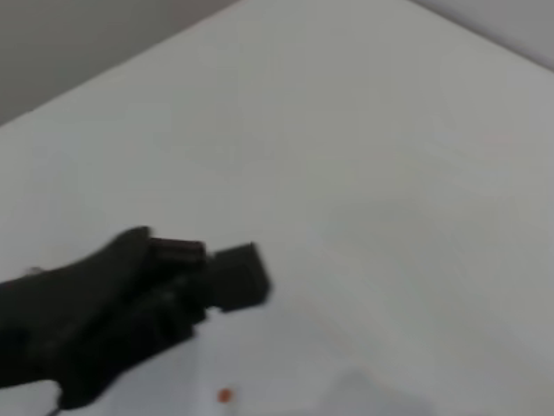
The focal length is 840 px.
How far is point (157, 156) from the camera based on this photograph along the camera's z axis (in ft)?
1.960

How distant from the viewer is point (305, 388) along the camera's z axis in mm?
434

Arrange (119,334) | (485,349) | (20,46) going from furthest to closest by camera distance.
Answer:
(20,46), (485,349), (119,334)

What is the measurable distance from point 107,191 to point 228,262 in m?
0.307

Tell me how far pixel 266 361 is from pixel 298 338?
2.1 cm

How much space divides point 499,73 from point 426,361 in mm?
229

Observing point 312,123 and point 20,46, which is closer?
point 312,123

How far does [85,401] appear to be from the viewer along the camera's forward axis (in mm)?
293

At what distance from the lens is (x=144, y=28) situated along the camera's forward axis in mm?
1013

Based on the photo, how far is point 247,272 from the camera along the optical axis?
294 mm

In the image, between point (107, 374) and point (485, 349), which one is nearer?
point (107, 374)

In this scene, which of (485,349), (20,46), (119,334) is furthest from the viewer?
(20,46)

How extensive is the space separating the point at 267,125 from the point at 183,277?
0.302 meters

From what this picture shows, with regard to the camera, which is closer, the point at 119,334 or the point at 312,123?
the point at 119,334

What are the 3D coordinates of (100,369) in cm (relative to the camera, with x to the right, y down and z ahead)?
(-6.0, 5.5, 29.1)

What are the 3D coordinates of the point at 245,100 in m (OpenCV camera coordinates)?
(-0.023, -0.079, 0.618)

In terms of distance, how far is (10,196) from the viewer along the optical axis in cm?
61.0

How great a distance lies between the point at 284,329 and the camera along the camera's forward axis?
0.464m

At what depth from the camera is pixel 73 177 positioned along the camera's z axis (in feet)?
1.990

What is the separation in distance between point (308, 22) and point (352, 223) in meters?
0.228

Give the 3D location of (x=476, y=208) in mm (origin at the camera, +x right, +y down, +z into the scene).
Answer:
(116, 0, 486)

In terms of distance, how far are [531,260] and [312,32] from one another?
0.941 feet

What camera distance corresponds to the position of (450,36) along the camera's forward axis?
23.74 inches
